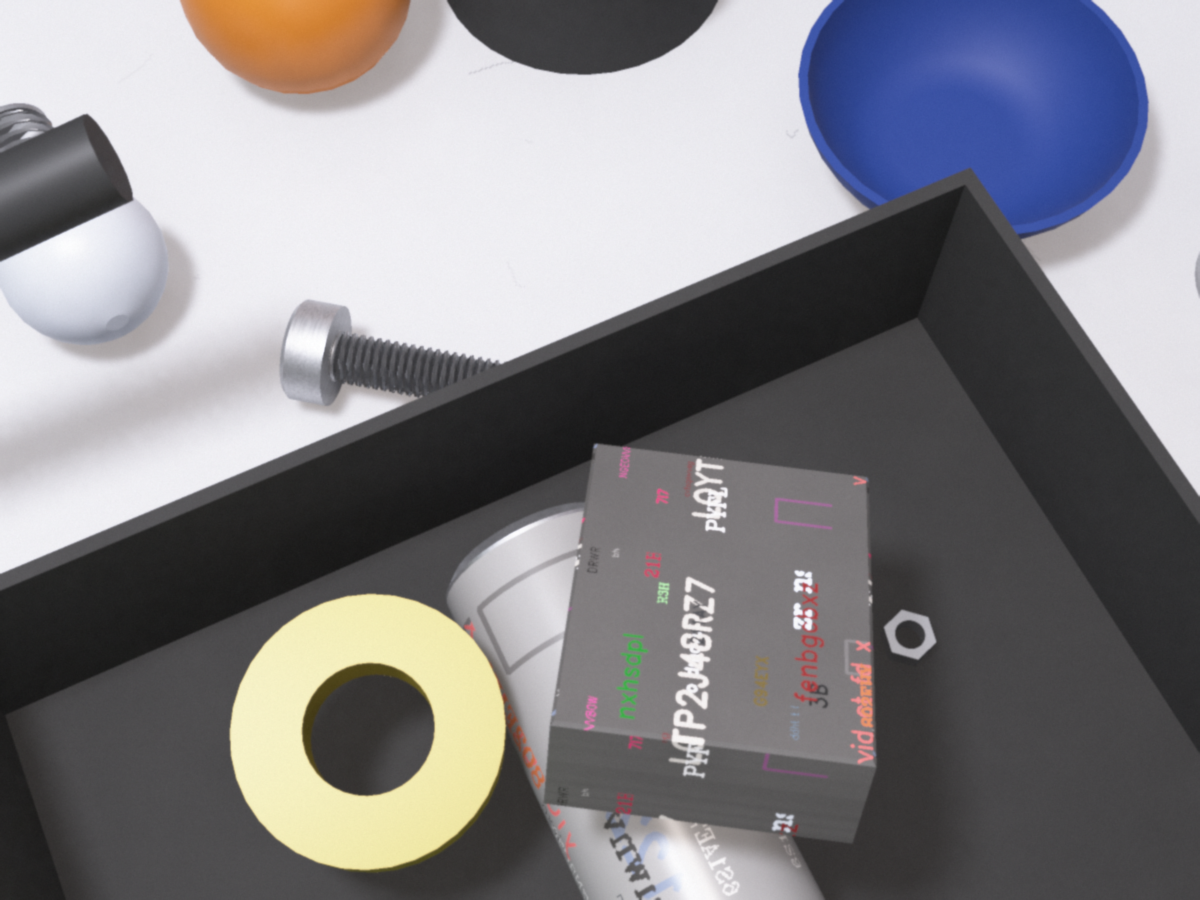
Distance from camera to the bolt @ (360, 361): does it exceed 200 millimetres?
Yes.

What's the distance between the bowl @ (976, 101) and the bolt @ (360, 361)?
~222 millimetres.

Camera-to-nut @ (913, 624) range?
~448 millimetres.

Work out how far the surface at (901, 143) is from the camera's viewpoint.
~521 millimetres.

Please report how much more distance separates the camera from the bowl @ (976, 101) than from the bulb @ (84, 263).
~74 millimetres.

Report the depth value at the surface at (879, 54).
~527 millimetres.

